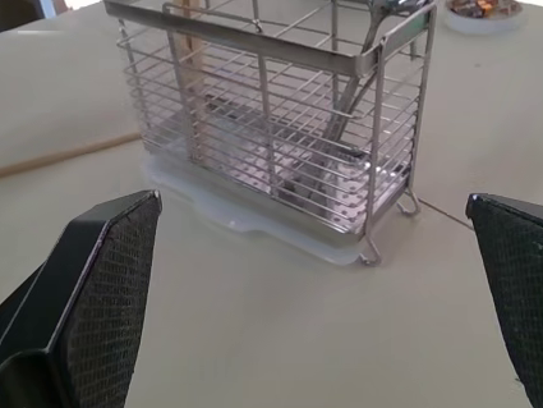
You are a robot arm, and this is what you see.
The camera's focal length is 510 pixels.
From where the picture was taken, the spot at <196, 138> is about 0.359 meters away.
From where the picture was taken, the spot at <516, 353> is about 0.087 meters away.
Checking the spot at <114, 289> against the spot at <479, 35>, the one with less depth is the spot at <114, 289>.
